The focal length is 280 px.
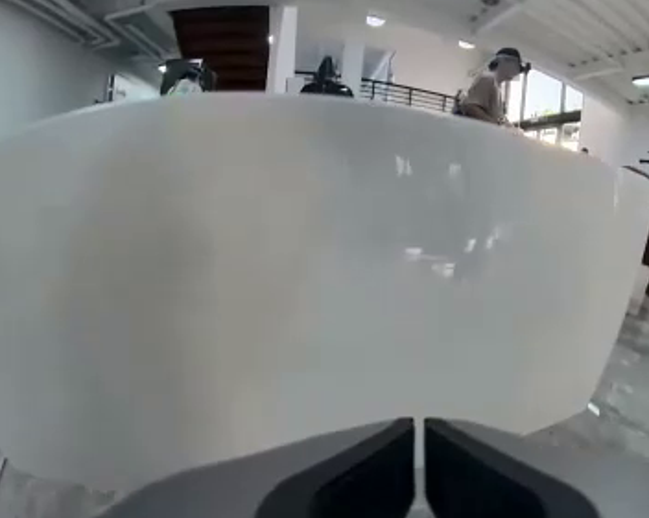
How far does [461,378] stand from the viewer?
1.178 ft

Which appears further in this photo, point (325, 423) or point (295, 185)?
point (325, 423)

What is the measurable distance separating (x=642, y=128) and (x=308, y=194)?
6.443 m

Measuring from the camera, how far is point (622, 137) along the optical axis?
121.97 inches

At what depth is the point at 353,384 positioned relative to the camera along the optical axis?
1.151 ft

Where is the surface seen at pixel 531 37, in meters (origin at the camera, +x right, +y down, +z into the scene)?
(2.458, -3.146, 2.527)

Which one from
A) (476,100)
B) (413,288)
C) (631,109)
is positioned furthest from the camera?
(631,109)

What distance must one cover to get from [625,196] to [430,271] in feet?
1.298

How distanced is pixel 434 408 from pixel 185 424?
1.198ft

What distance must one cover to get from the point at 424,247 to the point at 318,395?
23.7 centimetres

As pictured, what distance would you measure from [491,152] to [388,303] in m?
0.223

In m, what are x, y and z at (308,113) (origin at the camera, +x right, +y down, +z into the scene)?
(-0.021, -0.144, 0.273)

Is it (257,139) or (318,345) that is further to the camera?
(318,345)

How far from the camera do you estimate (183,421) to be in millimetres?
356

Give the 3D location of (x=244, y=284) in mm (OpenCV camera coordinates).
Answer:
(-87, 27, 314)

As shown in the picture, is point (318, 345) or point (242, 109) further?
point (318, 345)

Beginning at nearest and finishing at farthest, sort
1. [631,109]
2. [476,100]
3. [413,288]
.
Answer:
[413,288] < [476,100] < [631,109]

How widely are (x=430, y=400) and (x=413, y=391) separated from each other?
3.8 centimetres

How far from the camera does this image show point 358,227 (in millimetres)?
301

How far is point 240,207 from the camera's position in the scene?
0.967ft

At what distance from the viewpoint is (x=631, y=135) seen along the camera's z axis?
9.531 ft

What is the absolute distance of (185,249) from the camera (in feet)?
0.997

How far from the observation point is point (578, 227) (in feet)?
0.991
